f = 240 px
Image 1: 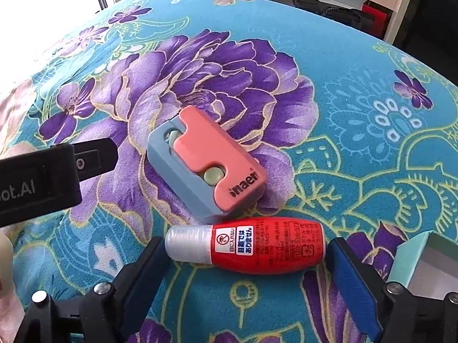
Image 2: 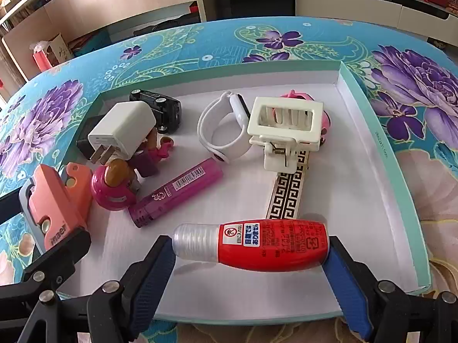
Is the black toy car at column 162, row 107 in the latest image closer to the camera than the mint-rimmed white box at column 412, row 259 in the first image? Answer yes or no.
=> No
